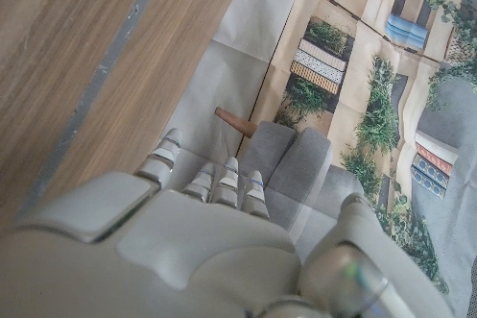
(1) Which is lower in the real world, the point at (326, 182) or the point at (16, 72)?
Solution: The point at (16, 72)
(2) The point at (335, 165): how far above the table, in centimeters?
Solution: 35.9 cm
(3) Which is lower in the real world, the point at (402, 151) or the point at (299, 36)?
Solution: The point at (299, 36)
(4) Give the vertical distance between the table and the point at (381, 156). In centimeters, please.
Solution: 45.8 cm
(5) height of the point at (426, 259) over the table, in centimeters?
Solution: 65.4 cm
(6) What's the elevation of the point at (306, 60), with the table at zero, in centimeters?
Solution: 20.6 cm
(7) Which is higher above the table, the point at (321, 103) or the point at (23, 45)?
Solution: The point at (321, 103)
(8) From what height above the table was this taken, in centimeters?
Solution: 13.8 cm
